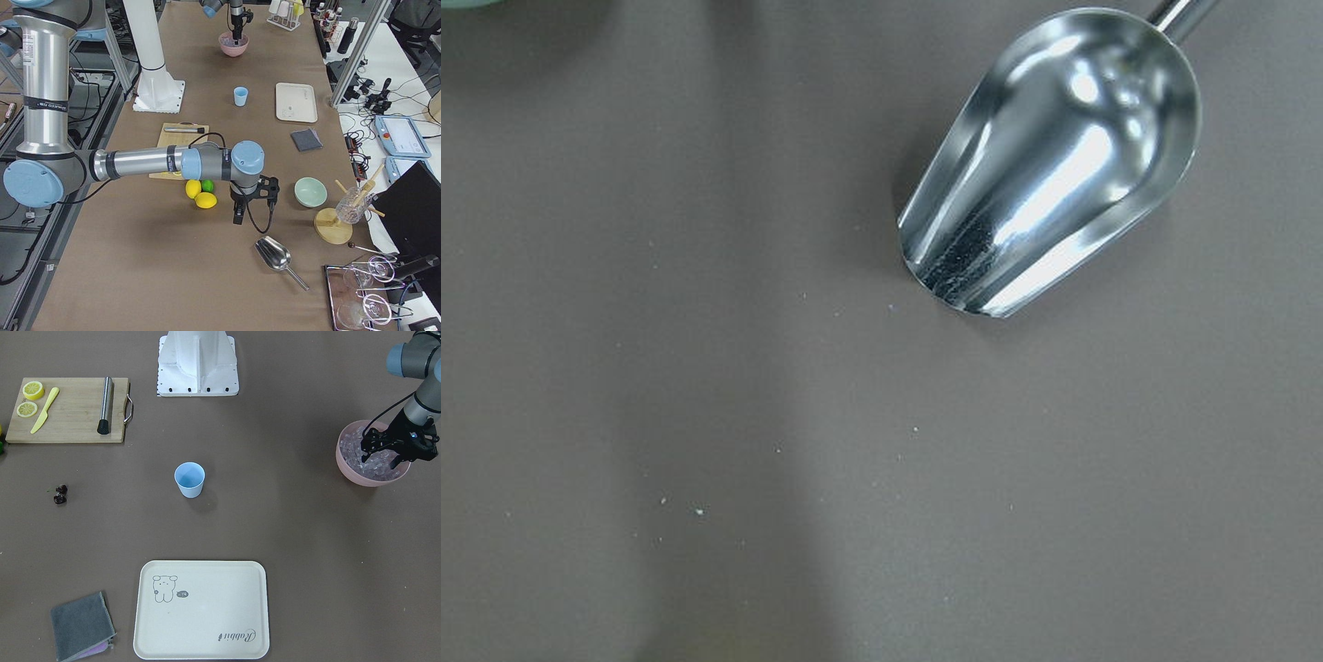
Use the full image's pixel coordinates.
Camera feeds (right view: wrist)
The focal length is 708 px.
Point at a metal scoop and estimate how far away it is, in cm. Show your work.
Pixel: (1048, 164)
Edge pixels: (1006, 49), (1175, 184)
Size in pixels = sqrt((1175 - 1006)**2 + (184 - 49)**2) = 216 px
Real size ~ 9.9 cm
Depth = focal length * real size / size in pixels = 708 * 9.9 / 216 = 32.4 cm
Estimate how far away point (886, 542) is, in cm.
36.3
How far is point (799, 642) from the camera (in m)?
0.366
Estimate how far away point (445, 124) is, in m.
0.370
